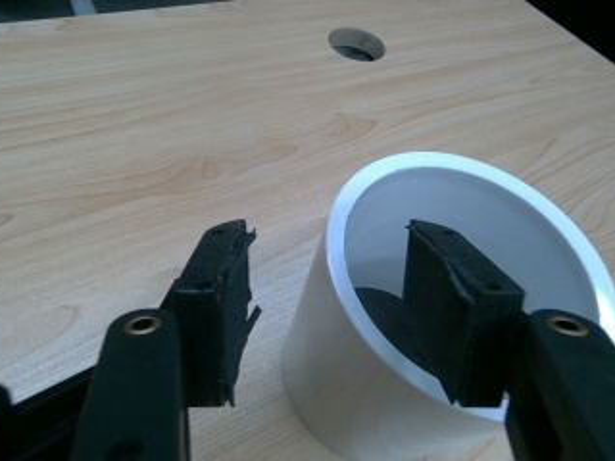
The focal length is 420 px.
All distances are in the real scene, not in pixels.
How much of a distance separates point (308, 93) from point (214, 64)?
73 mm

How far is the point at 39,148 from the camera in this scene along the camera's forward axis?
0.231 metres

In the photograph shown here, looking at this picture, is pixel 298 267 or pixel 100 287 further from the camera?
pixel 298 267

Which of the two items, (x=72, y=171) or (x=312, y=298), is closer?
(x=312, y=298)

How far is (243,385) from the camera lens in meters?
0.180

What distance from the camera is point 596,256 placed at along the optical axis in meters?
0.132

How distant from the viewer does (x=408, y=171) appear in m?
0.141

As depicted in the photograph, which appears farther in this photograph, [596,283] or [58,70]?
[58,70]

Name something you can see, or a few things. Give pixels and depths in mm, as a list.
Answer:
- white cup (360, 379): 96 mm

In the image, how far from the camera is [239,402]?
17.6cm

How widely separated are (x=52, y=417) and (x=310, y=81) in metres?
0.293

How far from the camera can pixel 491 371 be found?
0.077 m

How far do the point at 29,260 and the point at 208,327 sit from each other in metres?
0.165

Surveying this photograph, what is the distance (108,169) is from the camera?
231 millimetres

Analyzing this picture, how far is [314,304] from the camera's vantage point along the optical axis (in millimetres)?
112

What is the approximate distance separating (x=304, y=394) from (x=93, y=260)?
12.1 cm

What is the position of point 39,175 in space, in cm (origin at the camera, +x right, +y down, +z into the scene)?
(-14.7, -3.0, 22.0)

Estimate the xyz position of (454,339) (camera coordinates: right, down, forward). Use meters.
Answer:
(0.028, 0.021, 0.080)
